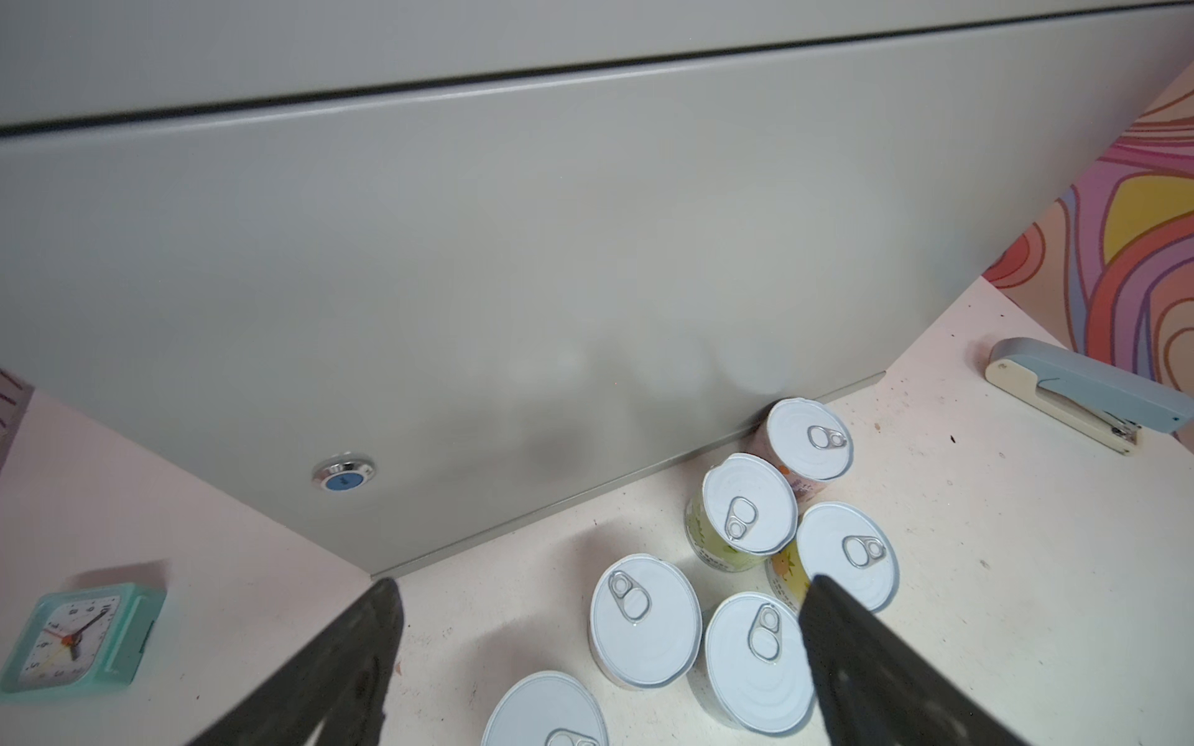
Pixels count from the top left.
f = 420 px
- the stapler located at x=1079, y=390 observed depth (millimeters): 435
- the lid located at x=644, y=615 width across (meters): 0.074
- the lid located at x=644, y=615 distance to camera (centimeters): 27.7
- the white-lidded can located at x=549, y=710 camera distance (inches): 9.8
